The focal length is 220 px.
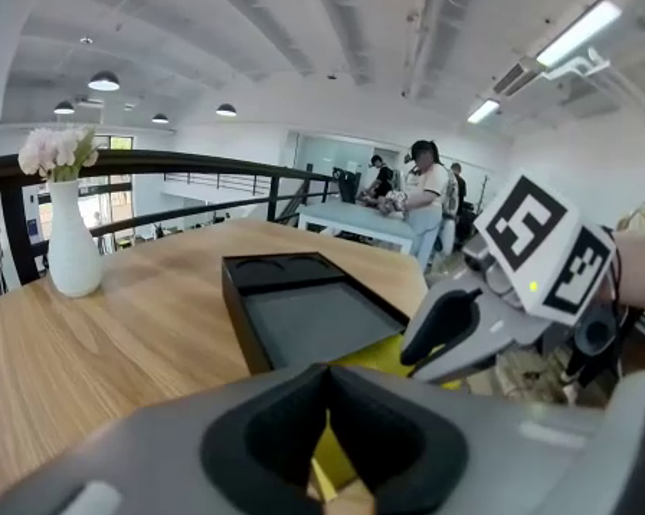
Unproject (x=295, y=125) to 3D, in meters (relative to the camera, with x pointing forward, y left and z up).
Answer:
(5.099, 0.689, 3.435)

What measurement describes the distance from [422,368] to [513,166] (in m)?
6.219

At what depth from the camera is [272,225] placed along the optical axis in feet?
3.017

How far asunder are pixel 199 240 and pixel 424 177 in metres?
1.831

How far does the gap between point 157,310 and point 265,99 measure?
6.497 meters

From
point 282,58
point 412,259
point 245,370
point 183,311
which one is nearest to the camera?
point 245,370

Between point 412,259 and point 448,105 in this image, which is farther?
point 448,105

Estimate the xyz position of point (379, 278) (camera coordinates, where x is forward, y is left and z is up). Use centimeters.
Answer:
(58.4, -15.6, -5.8)

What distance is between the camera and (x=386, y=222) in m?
1.645

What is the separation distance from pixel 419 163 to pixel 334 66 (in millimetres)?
4234

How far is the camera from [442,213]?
1911 mm

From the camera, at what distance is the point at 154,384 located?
0.623 ft

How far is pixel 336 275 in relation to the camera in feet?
1.235

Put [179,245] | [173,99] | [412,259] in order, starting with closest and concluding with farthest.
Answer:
[179,245] → [412,259] → [173,99]

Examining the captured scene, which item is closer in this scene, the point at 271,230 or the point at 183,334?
the point at 183,334

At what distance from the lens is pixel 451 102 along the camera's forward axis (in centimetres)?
400.3

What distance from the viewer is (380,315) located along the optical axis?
1.022ft

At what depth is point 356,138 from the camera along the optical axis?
16.297 feet

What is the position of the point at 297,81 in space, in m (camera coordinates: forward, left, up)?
(4.651, 0.643, 4.563)

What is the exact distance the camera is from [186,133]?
5.643 metres

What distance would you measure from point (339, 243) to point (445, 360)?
701 mm

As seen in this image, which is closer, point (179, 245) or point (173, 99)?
point (179, 245)
